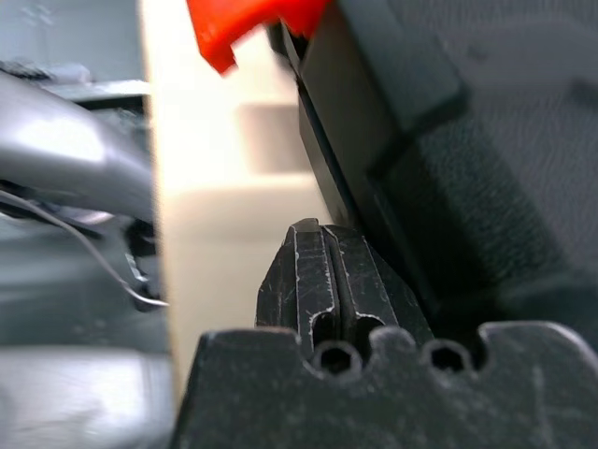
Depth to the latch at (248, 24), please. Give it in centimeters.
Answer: 7.9 cm
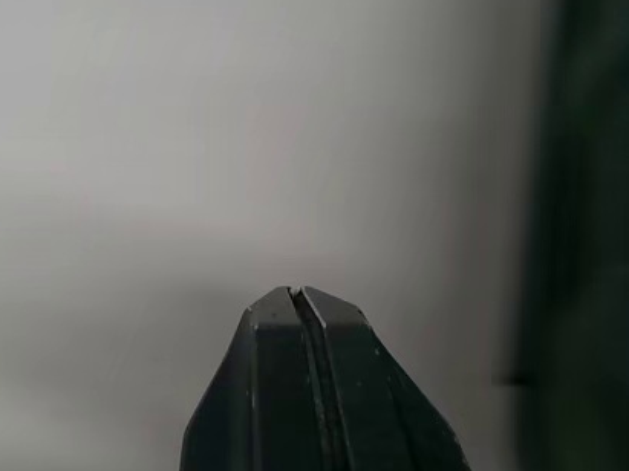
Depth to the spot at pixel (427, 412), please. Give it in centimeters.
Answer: 6.8 cm
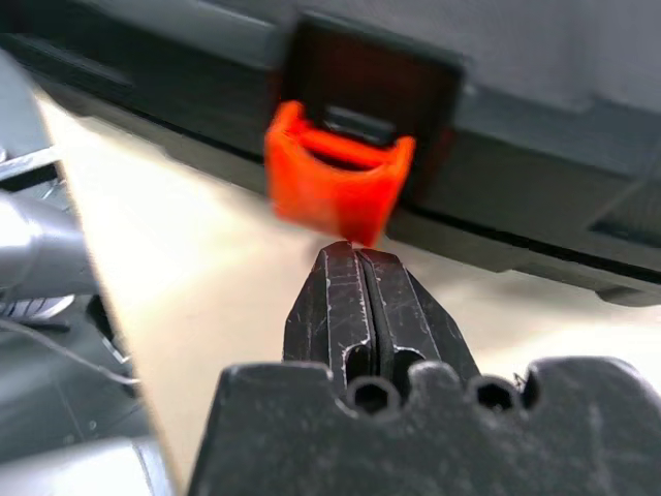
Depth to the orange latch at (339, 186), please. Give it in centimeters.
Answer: 7.6 cm
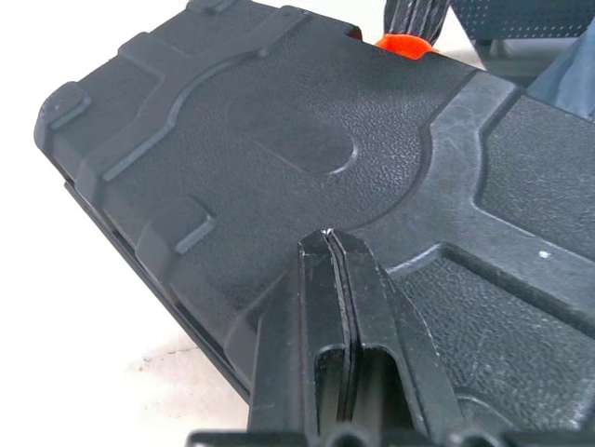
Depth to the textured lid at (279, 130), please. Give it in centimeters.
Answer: 15.3 cm
